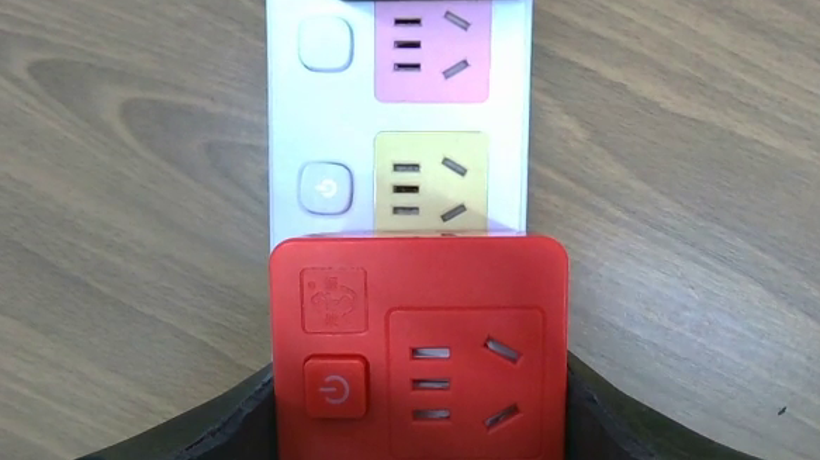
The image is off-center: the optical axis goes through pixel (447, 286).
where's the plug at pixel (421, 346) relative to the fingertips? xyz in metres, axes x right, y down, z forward 0.000, -0.007, -0.036
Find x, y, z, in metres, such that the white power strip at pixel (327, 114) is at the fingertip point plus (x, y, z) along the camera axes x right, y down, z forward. -0.030, -0.069, 0.012
